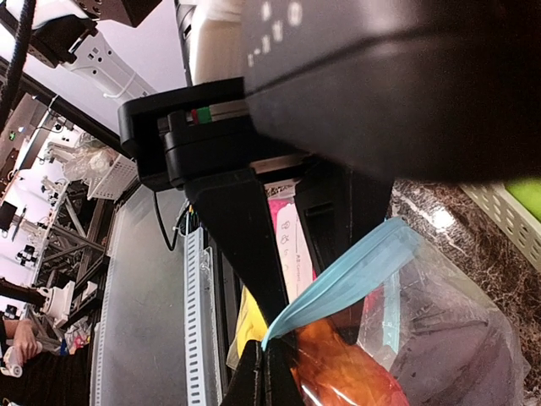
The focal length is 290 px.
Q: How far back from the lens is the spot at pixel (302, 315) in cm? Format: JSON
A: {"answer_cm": 8.9}
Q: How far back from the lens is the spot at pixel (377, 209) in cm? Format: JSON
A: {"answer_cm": 8.7}
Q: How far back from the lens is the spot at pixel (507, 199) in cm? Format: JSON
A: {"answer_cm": 12.9}
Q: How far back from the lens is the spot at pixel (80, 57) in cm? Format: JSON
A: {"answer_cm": 29.1}
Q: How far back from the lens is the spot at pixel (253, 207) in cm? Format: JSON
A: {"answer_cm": 8.0}
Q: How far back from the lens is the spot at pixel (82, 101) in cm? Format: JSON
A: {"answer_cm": 61.6}
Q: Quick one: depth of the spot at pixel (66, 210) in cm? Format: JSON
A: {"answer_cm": 316.0}
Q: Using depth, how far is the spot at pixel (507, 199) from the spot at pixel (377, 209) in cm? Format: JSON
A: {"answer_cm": 11.6}
